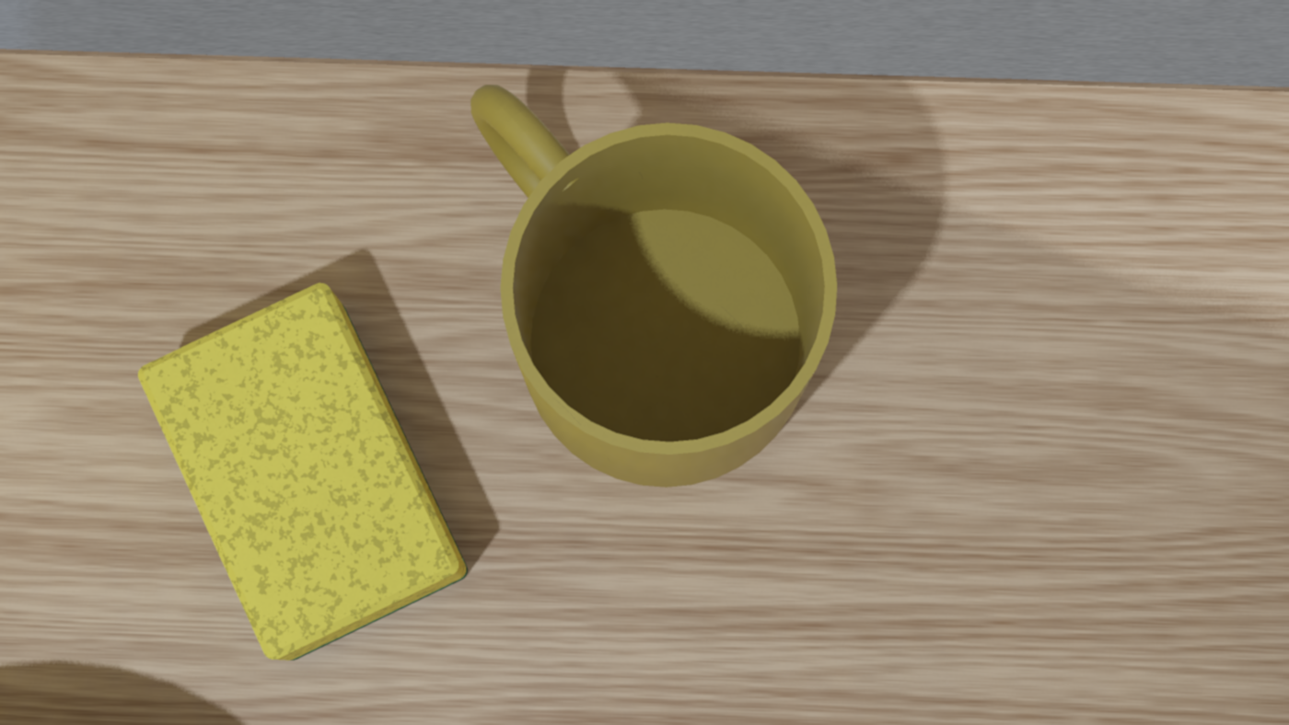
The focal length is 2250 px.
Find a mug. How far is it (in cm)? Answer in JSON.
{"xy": [659, 292], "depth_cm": 63.9}
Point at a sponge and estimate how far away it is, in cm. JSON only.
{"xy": [302, 474], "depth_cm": 60.1}
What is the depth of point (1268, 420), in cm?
63.8
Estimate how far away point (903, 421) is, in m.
0.638
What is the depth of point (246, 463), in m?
0.601
